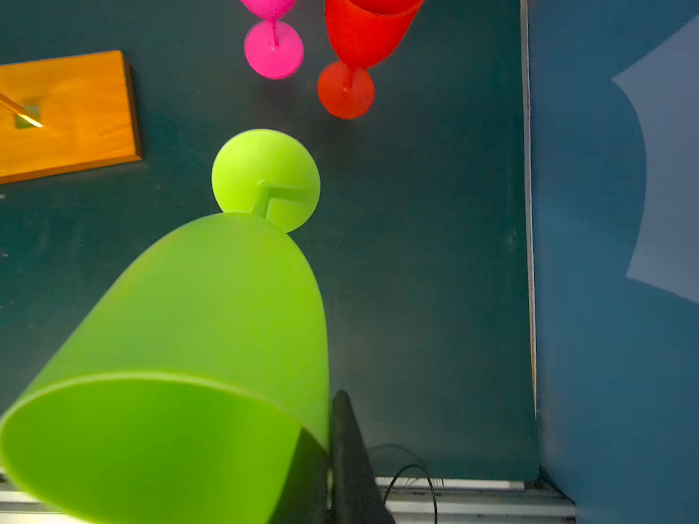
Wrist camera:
measured depth of pixel (53, 114): 306 mm
pixel (332, 182) distance from pixel (311, 127): 72 mm
pixel (565, 145) / pixel (461, 95) distance: 152 mm
pixel (461, 95) depth (from camera): 421 mm
pixel (679, 224) distance from viewpoint: 313 mm
